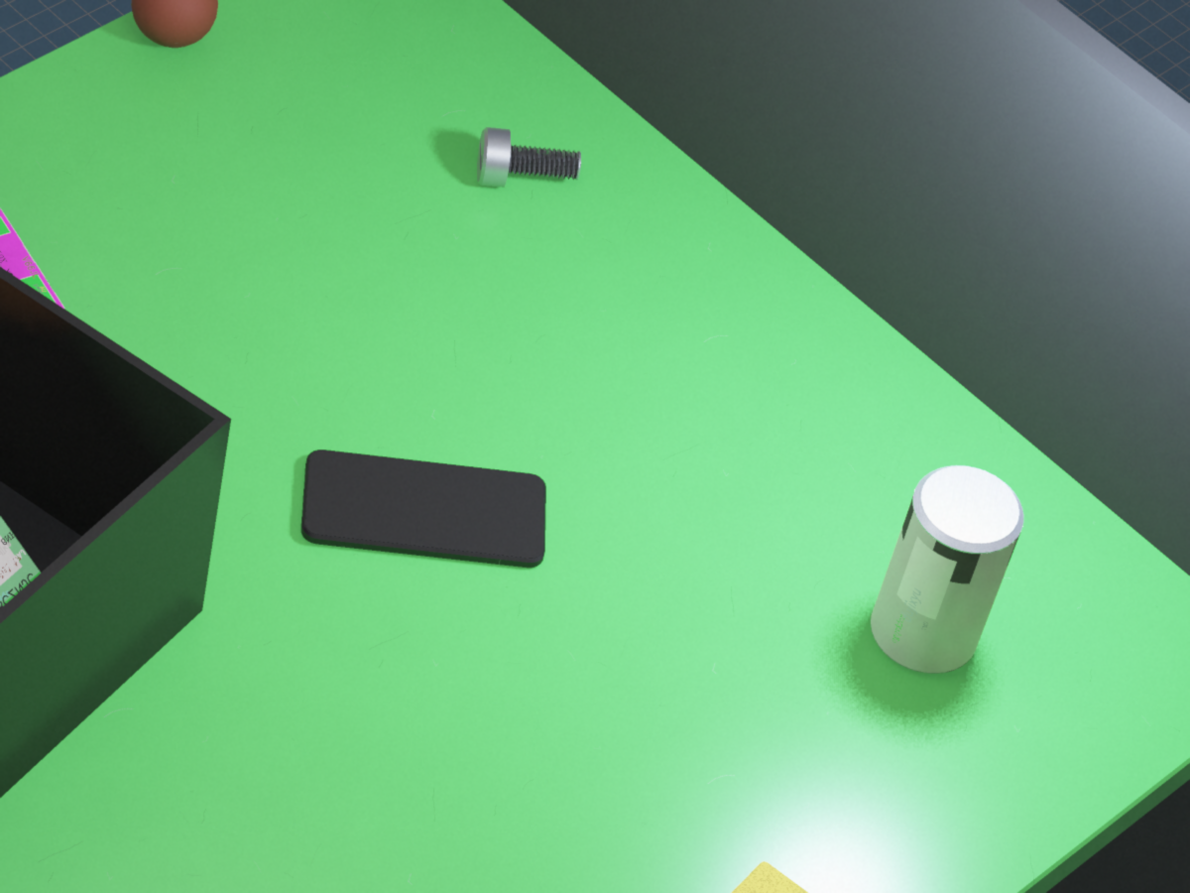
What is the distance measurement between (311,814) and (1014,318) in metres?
0.561

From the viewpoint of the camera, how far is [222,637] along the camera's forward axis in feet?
7.643

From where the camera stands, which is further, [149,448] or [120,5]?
[120,5]

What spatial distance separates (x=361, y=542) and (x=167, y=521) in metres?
0.195

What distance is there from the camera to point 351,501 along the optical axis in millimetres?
2403

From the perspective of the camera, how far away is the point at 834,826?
2314 mm

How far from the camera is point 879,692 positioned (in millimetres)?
2385

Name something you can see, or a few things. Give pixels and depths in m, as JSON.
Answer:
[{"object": "phone", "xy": [423, 508], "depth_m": 2.409}]

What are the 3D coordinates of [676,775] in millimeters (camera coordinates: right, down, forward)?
(47, 190, 2319)

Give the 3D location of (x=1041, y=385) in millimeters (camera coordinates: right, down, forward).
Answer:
(279, -38, 2506)

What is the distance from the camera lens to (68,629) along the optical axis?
2180mm

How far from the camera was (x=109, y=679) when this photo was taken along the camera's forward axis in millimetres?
2273

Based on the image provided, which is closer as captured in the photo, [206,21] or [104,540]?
[104,540]

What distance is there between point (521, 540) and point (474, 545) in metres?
0.029

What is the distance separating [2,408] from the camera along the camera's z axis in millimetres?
2329

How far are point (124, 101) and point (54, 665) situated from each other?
0.538m

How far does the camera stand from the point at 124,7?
3.622 meters

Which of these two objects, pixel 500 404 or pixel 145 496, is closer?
pixel 145 496
